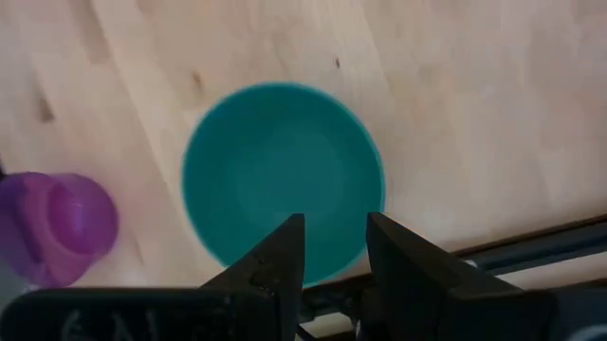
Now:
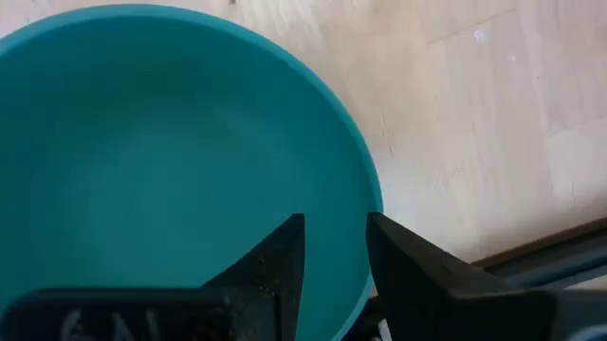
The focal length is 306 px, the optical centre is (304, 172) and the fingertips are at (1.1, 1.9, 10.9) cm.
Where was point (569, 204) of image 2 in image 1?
[562, 208]
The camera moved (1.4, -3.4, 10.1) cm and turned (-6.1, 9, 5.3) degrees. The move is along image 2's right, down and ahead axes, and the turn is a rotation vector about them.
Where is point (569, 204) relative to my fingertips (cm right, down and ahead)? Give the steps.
Match in image 1: (562, 208)
Lens distortion: small
Without the rotation = (562, 208) rotated by (6.1, -9, -5.3) degrees = (489, 154)
Disparity in x = 489 - 569 = -80 px
Pixels from centre = 489 - 304 = 185 px
Depth = (focal length · move right - pixels from centre · move ahead) / disparity = (306 · 1.4 - 185 · 10.1) / (-80) = (428.4 - 1868.5) / (-80) = -1440.1 / (-80) = 18.0 cm
Right of the camera ≈ 15.8 cm
Down from the camera ≈ 1.9 cm
Offset = (right, down, depth) - fingertips = (15.8, 1.9, 18.0) - (1.1, 1.9, 10.9) = (14.7, 0.0, 7.1) cm
Between the fingers? no
